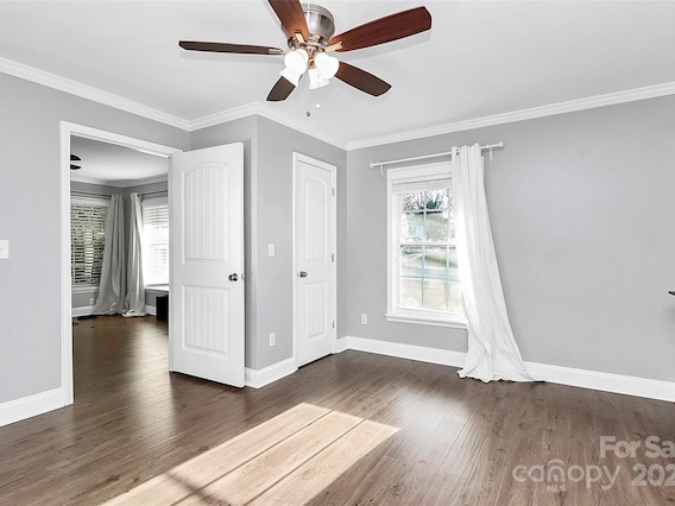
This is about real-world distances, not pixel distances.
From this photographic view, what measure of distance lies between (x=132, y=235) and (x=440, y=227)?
19.6 ft

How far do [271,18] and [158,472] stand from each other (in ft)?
8.44

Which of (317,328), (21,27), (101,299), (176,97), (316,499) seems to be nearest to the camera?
(316,499)

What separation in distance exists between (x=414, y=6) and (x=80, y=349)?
16.7 feet

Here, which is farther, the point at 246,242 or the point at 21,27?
the point at 246,242

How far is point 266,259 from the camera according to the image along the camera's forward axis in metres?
3.58

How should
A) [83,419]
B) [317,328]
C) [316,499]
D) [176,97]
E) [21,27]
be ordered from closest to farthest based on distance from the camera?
[316,499] < [21,27] < [83,419] < [176,97] < [317,328]

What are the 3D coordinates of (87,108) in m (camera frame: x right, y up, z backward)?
(-1.99, 1.15, -3.10)

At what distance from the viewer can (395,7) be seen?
2.04 metres

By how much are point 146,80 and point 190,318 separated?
2.08 meters

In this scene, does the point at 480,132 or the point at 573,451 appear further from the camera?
the point at 480,132

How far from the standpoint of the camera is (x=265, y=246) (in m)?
3.57

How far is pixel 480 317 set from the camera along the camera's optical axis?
12.0ft

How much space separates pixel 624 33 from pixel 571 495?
2.63m

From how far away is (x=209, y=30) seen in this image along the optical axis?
2.28 meters

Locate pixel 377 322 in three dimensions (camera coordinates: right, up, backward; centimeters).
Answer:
(47, -82, -453)

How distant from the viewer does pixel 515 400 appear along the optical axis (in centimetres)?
308

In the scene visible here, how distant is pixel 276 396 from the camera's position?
10.6 ft

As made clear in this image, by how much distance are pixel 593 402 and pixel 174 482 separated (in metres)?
3.06

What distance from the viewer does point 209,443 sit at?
2.43 meters

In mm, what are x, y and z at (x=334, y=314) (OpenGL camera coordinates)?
(-35, -713, -4505)

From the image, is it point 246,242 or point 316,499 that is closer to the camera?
point 316,499

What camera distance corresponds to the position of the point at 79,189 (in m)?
7.13
